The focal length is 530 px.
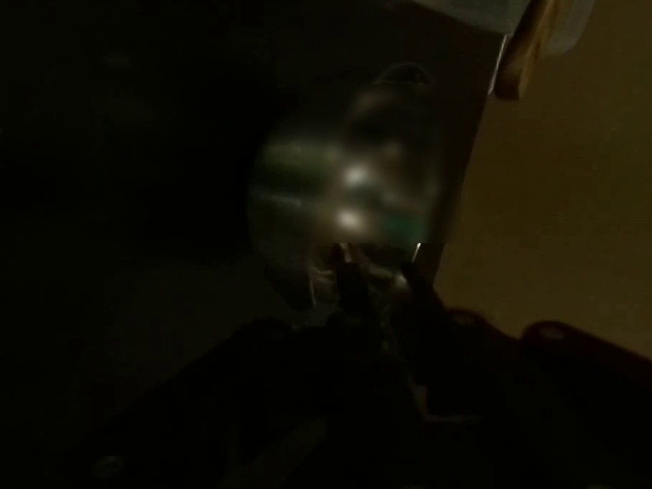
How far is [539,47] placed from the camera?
0.219 meters

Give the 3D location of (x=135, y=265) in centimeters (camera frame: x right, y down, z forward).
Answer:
(-7.5, 0.8, 20.4)

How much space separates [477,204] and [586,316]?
5.44 inches

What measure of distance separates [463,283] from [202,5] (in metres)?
0.407

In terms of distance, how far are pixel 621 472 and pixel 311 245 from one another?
0.131 metres

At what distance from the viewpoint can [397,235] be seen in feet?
0.852

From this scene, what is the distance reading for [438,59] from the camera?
0.403 meters

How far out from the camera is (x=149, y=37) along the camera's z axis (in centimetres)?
18.0

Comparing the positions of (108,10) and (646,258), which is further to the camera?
(646,258)

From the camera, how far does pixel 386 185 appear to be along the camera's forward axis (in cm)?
25.1

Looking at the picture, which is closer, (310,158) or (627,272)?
(310,158)

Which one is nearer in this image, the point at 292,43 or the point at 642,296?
the point at 292,43

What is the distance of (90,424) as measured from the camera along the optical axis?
20.7 centimetres

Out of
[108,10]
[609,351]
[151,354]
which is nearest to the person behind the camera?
[609,351]

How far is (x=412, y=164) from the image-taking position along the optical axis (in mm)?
253

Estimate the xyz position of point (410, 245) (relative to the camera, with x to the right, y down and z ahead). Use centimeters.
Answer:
(4.1, 0.1, 26.4)

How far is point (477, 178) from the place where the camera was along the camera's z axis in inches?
21.03

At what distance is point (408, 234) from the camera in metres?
0.263

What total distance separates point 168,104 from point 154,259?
6.2cm

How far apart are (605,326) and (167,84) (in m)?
0.434

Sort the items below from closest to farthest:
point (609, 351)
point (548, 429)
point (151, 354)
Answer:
point (548, 429), point (609, 351), point (151, 354)

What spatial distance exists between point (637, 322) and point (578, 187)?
0.124m

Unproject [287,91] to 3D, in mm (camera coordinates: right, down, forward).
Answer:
(-19, -74, 257)
